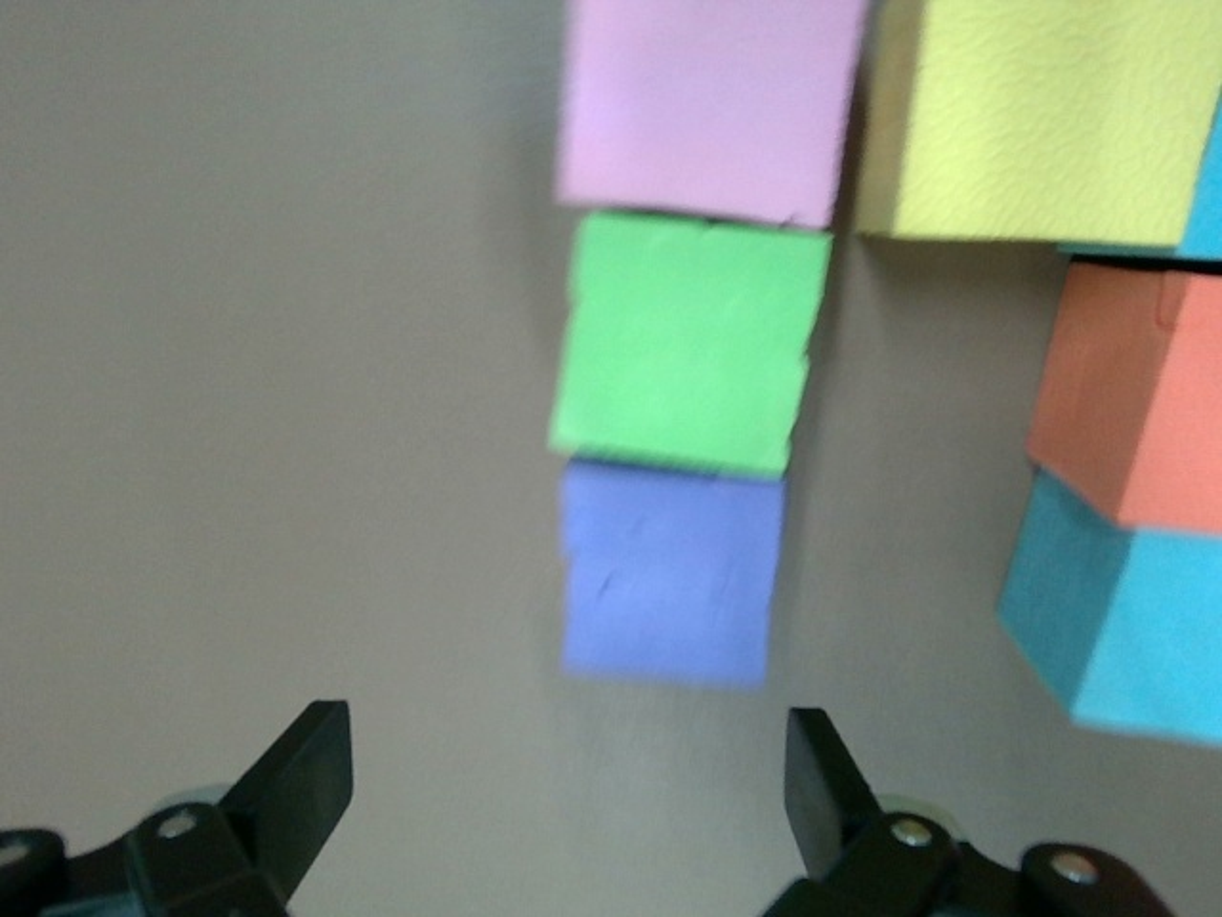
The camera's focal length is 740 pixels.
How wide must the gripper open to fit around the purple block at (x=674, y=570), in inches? Approximately 2.2 inches.
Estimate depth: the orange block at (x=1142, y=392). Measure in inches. Looks like 6.8 inches.
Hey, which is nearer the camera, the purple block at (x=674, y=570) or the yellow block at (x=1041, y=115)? Going with the yellow block.
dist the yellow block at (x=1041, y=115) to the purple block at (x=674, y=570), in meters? Roughly 0.131 meters in a straight line.
